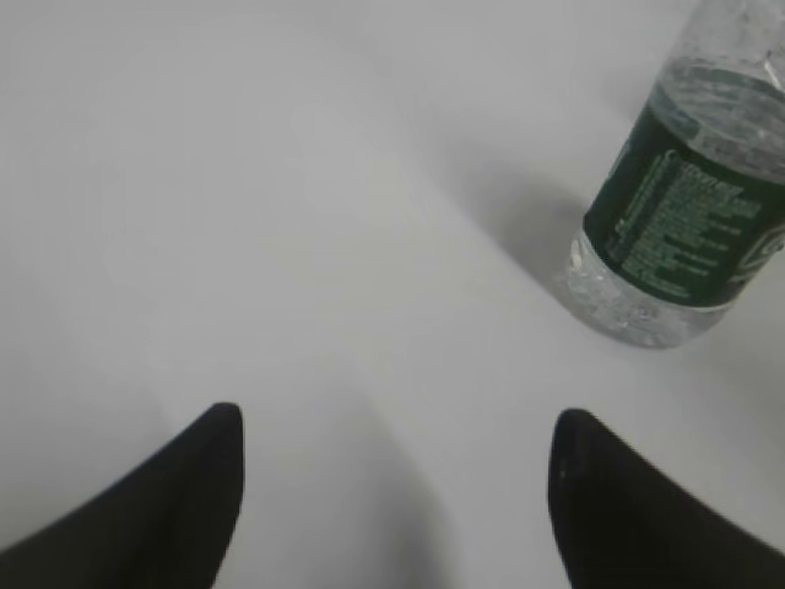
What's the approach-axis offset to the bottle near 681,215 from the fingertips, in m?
0.054 metres

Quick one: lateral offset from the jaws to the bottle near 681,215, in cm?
Right: 7.2 centimetres

